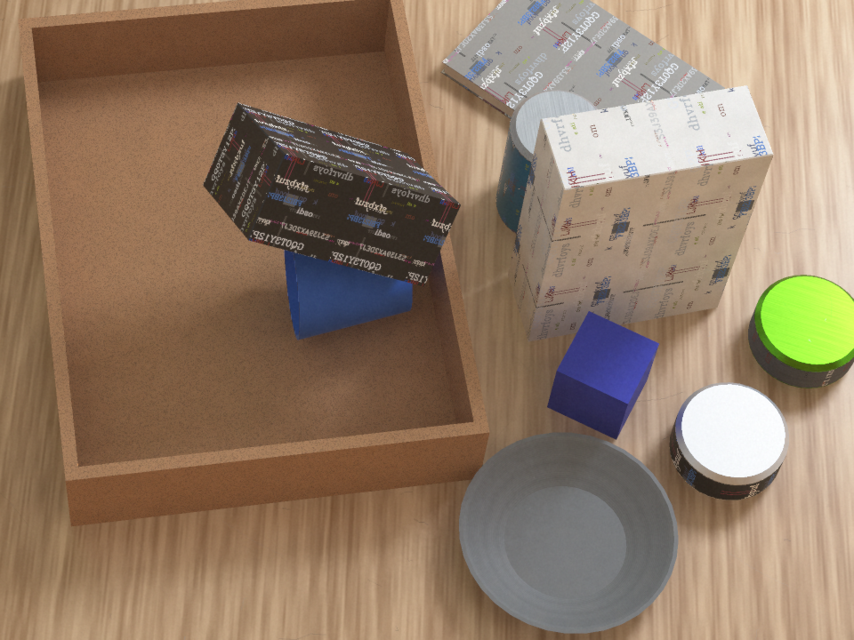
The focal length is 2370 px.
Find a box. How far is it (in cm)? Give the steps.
Pixel: (330, 196)
Edges: (212, 162), (447, 232)
Size in the image = sqrt((447 - 212)**2 + (232 - 162)**2) = 245 px
Physical size ~ 17.7 cm
Depth = focal length * physical size / size in the image = 2370 * 17.7 / 245 = 171.2 cm
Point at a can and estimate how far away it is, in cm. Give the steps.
Pixel: (729, 441)
Edges: (676, 415), (780, 467)
Size in the image = sqrt((780 - 676)**2 + (467 - 415)**2) = 116 px
Physical size ~ 8.4 cm
Depth = focal length * physical size / size in the image = 2370 * 8.4 / 116 = 171.6 cm
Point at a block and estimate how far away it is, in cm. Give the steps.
Pixel: (602, 375)
Edges: (579, 421), (624, 327)
Size in the image = sqrt((624 - 579)**2 + (421 - 327)**2) = 104 px
Physical size ~ 7.9 cm
Depth = focal length * physical size / size in the image = 2370 * 7.9 / 104 = 180.0 cm
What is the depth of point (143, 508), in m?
1.703
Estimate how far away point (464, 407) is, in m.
1.725
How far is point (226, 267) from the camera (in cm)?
182.3
